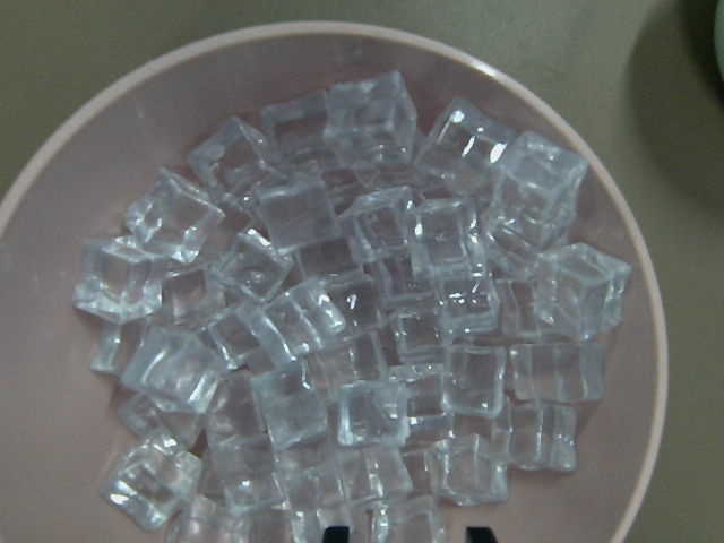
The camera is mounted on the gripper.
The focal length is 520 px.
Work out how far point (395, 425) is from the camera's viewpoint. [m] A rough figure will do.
Approx. 0.18 metres.
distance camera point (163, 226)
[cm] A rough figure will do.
Approx. 18 centimetres.
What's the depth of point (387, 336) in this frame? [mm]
Approx. 200 millimetres.
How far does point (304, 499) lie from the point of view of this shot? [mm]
Approx. 181 millimetres.
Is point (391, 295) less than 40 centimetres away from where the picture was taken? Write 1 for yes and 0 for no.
1
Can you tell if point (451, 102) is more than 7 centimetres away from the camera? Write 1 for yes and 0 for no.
1
